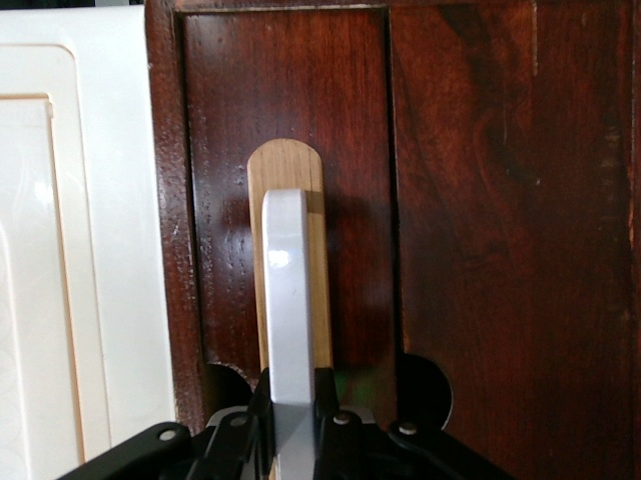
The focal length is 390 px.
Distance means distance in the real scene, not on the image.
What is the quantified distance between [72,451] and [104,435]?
0.01 meters

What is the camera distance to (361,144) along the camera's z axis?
151 millimetres

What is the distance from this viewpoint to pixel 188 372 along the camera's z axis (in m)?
0.16

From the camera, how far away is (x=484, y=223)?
0.15 meters

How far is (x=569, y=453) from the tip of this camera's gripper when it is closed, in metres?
0.12

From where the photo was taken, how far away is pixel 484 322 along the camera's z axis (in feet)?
0.52

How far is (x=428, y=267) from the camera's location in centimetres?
15.6

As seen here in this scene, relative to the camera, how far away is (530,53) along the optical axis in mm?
148

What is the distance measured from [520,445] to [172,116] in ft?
0.64

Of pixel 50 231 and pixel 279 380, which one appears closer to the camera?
pixel 279 380

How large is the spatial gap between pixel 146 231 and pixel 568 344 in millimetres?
178

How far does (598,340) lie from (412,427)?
0.10 metres

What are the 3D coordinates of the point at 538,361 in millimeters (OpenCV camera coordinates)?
(89, 48, 160)

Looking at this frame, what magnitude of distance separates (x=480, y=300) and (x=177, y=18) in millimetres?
161

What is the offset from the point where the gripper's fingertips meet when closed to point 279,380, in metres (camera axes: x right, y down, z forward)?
(-0.002, -0.009, -0.039)

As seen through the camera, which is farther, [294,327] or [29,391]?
[29,391]

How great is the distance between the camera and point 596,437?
0.16m

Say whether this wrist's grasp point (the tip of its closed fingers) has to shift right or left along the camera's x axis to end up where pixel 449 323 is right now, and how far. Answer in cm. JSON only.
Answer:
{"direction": "right", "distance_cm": 6.3}

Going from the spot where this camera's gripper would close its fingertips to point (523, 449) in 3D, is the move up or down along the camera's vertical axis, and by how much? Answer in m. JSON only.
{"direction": "down", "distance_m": 0.034}

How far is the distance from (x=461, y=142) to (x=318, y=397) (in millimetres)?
109

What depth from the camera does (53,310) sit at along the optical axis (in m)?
0.16

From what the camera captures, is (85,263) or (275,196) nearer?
(275,196)

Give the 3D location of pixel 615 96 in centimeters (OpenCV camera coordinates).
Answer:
(11.4, -5.8, 15.0)

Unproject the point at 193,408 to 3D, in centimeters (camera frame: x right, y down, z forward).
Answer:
(-5.4, 6.8, 16.2)

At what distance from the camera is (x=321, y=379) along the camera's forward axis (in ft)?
0.47
